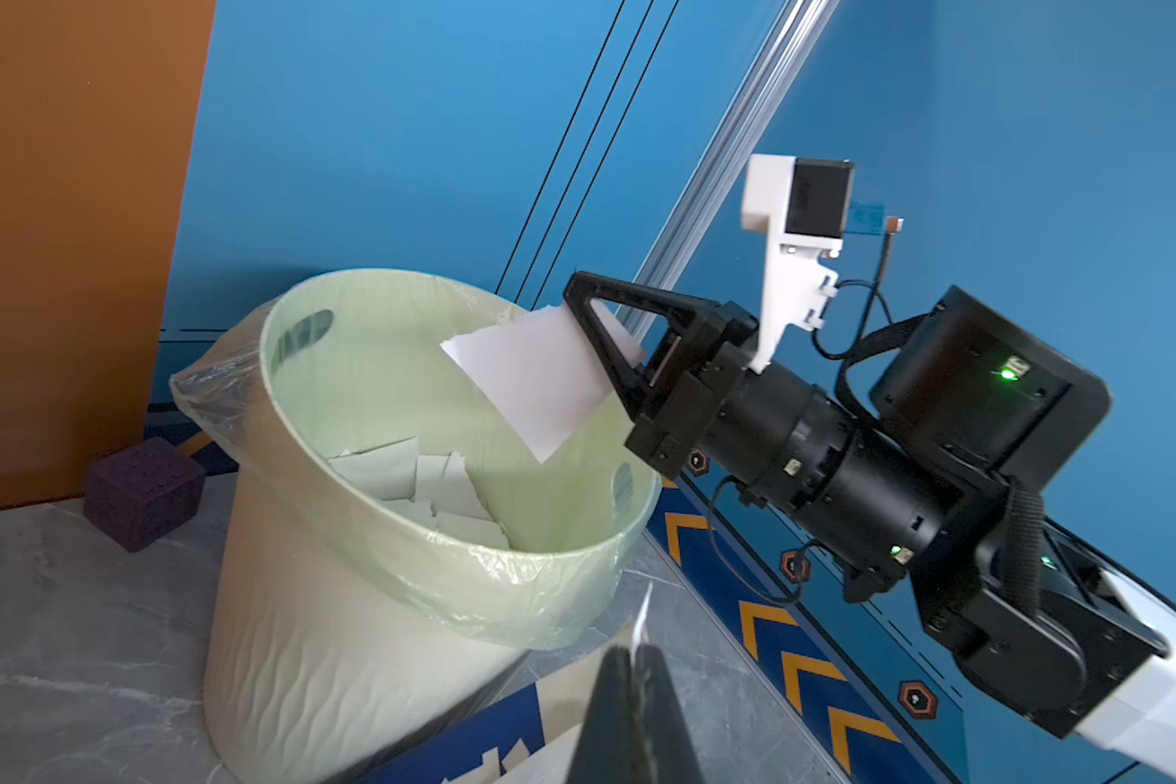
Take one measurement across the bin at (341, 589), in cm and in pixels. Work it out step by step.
True size ≈ 24.1 cm
Edge pixels: (253, 311), (484, 683)
Size in pixels = √((484 - 253)² + (683 - 311)²) = 438 px
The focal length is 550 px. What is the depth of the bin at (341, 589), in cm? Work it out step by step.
Depth = focal length × true size / size in pixels = 550 × 24.1 / 438 = 30.3 cm
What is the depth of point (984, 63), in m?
0.62
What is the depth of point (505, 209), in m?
0.62
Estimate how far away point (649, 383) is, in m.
0.28
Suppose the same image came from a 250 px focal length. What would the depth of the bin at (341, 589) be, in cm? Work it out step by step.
Depth = focal length × true size / size in pixels = 250 × 24.1 / 438 = 13.8 cm
